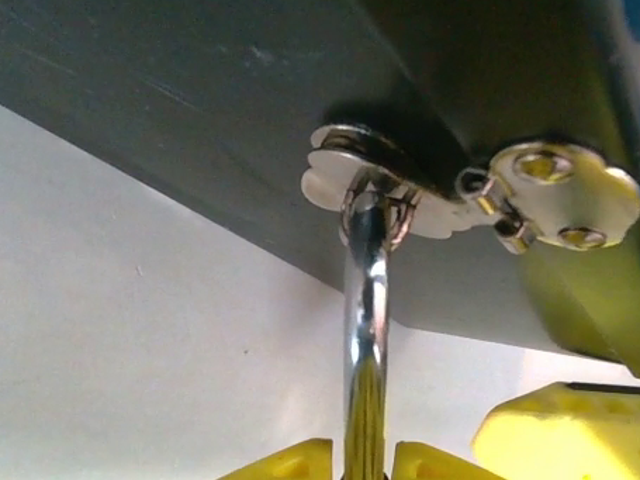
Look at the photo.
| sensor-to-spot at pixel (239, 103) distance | 6.4 cm |
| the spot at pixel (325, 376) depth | 15.2 cm |
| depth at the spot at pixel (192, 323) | 11.7 cm |
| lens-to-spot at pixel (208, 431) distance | 12.2 cm |
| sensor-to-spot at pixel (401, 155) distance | 6.3 cm |
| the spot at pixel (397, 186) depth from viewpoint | 6.4 cm |
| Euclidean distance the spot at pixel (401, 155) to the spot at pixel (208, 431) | 8.5 cm |
